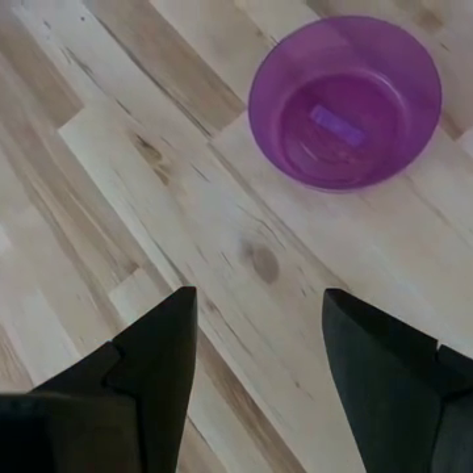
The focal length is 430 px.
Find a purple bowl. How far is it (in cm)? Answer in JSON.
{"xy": [346, 97], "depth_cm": 31.1}
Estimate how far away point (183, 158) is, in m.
0.33
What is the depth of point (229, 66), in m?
0.34
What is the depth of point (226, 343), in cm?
30.2
